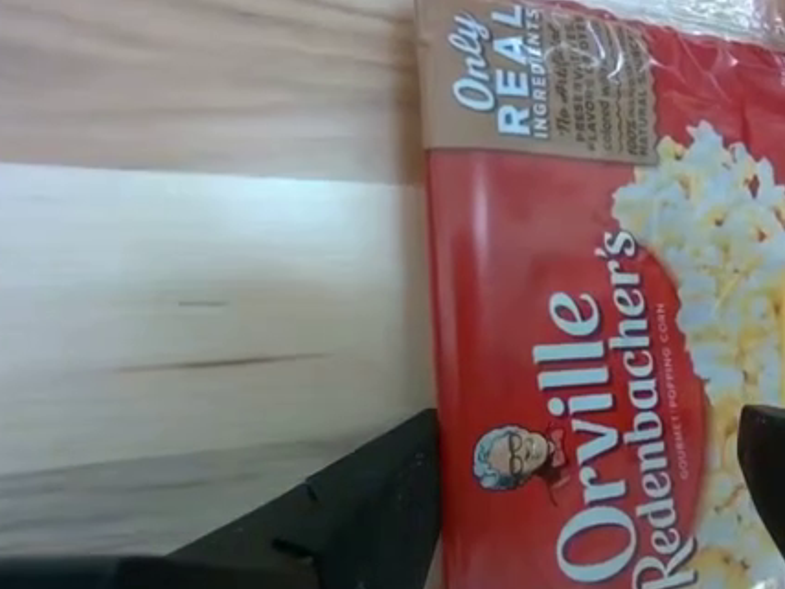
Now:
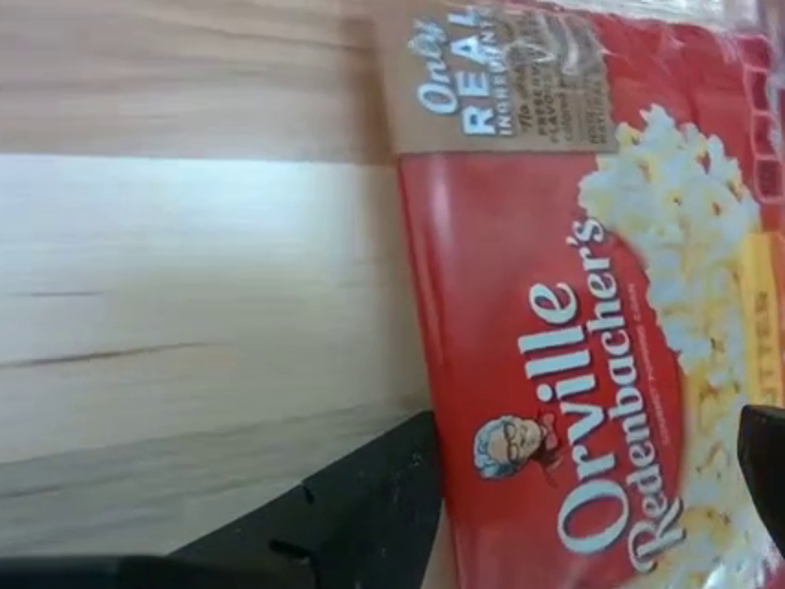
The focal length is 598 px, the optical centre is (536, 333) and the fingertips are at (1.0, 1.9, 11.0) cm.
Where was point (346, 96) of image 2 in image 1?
[395, 116]
